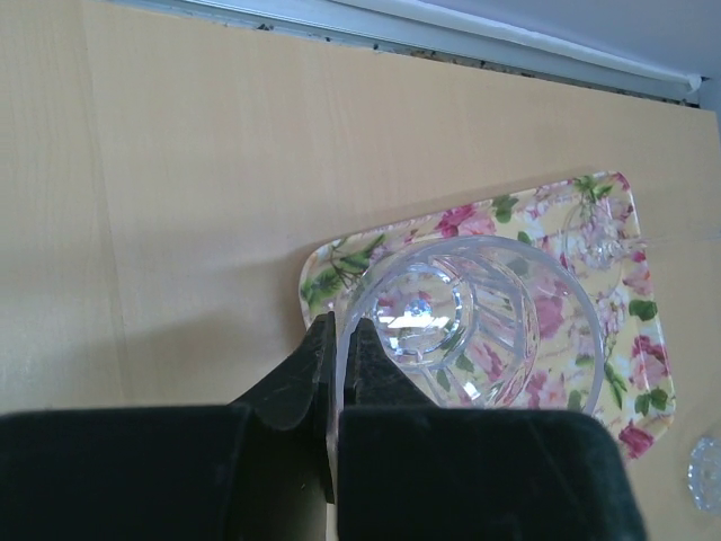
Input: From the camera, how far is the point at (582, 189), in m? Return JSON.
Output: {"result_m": 0.333}
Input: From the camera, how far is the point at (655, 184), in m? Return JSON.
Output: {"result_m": 0.401}
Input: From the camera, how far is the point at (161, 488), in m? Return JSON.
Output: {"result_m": 0.030}
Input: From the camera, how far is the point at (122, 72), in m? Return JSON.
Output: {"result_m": 0.180}
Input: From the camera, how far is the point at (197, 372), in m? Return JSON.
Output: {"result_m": 0.187}
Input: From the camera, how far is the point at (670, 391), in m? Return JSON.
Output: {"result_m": 0.360}
